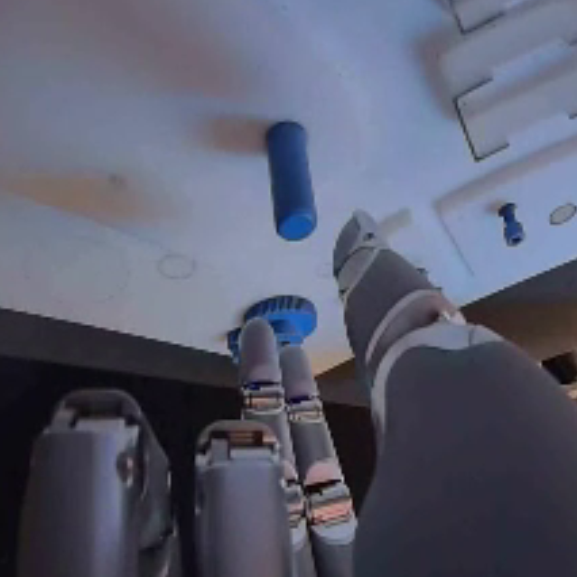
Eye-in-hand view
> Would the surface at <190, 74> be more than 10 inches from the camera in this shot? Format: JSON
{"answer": false}
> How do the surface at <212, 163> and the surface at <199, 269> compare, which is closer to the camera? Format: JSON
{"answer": "surface at <212, 163>"}
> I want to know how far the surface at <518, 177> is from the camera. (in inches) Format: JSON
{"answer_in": 7.3}
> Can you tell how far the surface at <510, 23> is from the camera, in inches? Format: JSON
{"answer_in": 4.3}
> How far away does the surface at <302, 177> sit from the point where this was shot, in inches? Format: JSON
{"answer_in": 5.6}
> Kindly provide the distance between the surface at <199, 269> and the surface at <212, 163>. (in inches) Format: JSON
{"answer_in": 3.0}
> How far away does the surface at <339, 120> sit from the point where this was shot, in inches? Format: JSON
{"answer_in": 6.5}
